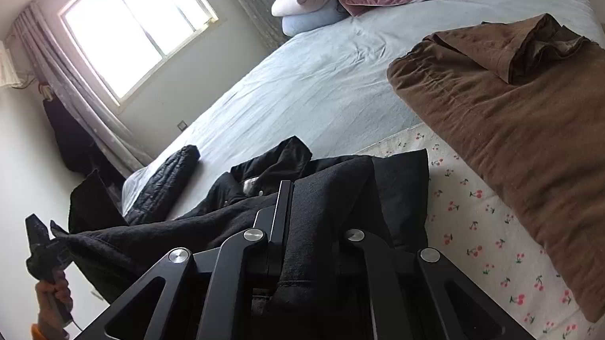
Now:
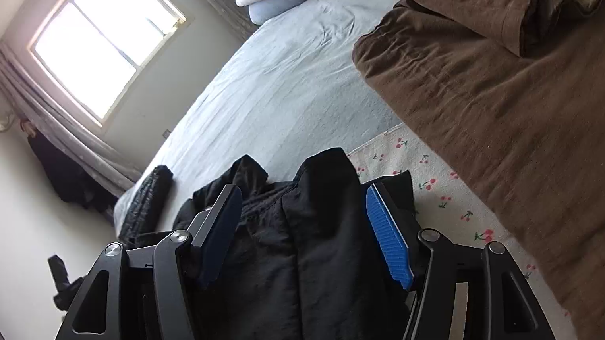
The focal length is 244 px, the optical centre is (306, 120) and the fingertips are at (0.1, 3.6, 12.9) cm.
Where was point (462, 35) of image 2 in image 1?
[470, 66]
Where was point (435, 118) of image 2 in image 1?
[445, 117]
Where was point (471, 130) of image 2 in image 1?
[468, 124]
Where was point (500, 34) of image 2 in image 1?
[496, 67]
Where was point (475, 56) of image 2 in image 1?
[477, 80]
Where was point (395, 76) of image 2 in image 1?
[419, 89]
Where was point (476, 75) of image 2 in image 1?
[476, 92]
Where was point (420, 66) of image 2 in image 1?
[438, 84]
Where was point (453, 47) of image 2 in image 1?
[463, 74]
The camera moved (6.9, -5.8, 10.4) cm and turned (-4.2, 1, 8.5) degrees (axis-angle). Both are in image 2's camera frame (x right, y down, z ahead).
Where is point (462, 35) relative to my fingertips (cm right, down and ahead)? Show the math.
In image 1: (470, 66)
Lens distortion: too large to triangulate
Depth ~ 24.3 cm
Right of the camera ~ 19.2 cm
Down from the camera ~ -10.5 cm
Offset = (right, down, depth) - fingertips = (19.2, -10.5, 24.3) - (0.1, 3.6, 12.9) = (19.1, -14.1, 11.4) cm
Would the fingertips close on that exact spot? no
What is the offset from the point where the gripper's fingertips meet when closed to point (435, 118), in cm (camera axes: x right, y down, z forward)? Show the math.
In image 1: (445, 117)
Lens distortion: too large to triangulate
Depth ~ 22.7 cm
Right of the camera ~ 13.2 cm
Down from the camera ~ -0.3 cm
Offset = (right, down, depth) - fingertips = (13.2, -0.3, 22.7) - (0.1, 3.6, 12.9) = (13.1, -3.9, 9.8) cm
Would the fingertips close on that exact spot? no
